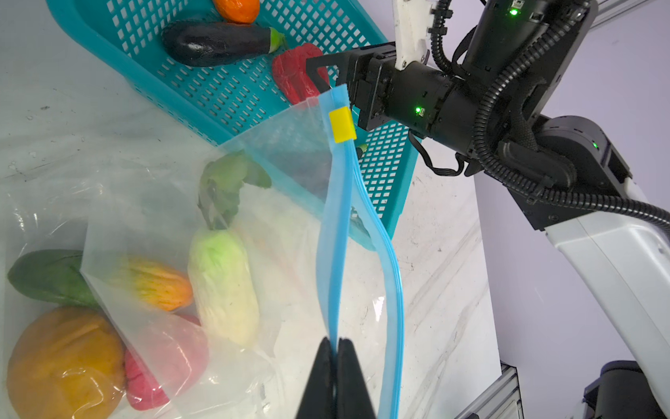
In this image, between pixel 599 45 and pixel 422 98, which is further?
pixel 599 45

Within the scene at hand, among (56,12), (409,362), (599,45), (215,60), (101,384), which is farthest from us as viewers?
(599,45)

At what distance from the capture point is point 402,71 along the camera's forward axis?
24.9cm

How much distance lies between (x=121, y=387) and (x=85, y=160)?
0.620ft

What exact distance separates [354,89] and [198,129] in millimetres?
141

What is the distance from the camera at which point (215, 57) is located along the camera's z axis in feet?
0.989

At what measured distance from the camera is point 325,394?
70 mm

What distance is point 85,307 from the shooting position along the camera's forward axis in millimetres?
215

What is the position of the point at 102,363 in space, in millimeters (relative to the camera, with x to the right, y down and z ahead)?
(-171, 106, 200)

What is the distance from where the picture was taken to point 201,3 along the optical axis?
1.033 ft

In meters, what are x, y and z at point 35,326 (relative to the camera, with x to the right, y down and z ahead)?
(-0.220, 0.081, 0.200)

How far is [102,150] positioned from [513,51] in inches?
14.31

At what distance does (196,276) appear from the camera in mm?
232

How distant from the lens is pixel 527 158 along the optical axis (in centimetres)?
19.5

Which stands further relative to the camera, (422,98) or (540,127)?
(422,98)

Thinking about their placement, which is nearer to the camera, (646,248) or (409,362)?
(646,248)

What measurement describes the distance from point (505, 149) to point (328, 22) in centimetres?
28.7

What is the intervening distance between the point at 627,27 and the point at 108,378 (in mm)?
918

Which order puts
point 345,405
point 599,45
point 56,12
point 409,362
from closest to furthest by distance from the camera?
point 345,405
point 56,12
point 409,362
point 599,45

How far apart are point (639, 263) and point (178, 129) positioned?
1.369 ft

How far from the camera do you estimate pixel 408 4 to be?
221 mm

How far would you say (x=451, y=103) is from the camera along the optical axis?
228mm

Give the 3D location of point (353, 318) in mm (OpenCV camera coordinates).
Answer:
(27, 153, 409)
